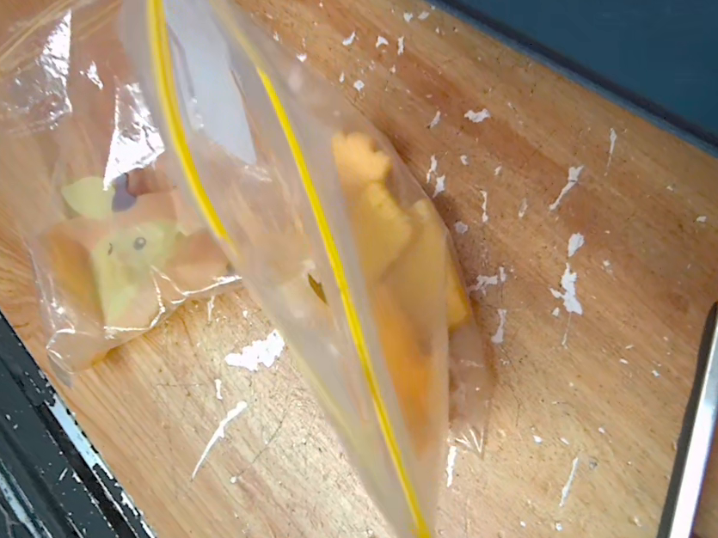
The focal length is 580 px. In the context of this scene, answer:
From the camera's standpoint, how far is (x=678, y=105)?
23.7 cm

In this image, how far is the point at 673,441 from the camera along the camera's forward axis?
22.6cm

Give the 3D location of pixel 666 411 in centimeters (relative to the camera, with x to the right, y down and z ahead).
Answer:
(12.5, 5.4, 22.8)

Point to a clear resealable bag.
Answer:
(289, 196)

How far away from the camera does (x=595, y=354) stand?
241 millimetres

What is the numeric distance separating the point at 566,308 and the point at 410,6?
0.520 ft

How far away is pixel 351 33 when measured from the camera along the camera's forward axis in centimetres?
30.5

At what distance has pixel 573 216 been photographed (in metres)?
0.251

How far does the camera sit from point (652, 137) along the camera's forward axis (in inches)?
9.54

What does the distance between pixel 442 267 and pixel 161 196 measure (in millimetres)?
175

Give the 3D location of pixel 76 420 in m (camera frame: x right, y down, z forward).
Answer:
(-0.168, 0.085, 0.349)

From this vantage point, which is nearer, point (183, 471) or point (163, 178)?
point (183, 471)

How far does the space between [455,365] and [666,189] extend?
11.4 centimetres

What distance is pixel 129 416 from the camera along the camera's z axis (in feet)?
1.101

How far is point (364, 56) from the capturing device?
11.84 inches

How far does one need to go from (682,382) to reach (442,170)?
5.32 inches

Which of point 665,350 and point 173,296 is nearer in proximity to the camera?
point 665,350

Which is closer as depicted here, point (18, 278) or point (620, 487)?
point (620, 487)
